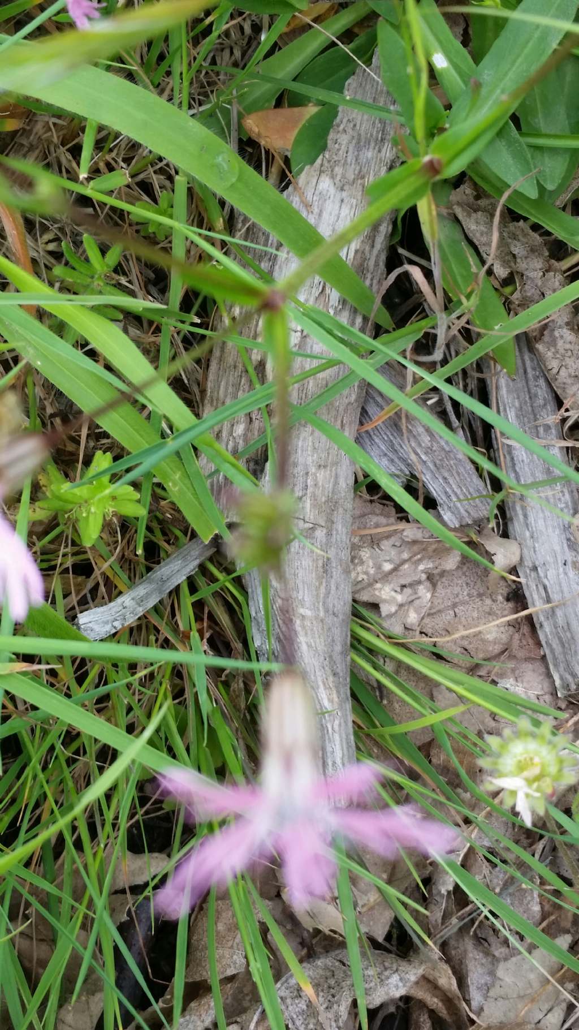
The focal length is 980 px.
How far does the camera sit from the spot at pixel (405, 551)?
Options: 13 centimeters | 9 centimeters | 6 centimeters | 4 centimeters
13 centimeters

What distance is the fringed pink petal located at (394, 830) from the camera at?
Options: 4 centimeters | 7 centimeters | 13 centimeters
13 centimeters

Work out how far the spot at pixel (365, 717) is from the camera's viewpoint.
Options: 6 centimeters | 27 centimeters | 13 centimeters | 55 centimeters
13 centimeters

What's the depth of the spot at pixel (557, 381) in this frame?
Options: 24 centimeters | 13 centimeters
13 centimeters

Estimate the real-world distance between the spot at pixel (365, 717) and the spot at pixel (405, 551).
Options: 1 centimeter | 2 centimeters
2 centimeters

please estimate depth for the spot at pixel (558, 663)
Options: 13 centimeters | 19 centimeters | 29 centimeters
13 centimeters

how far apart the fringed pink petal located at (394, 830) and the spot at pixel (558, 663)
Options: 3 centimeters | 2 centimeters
3 centimeters

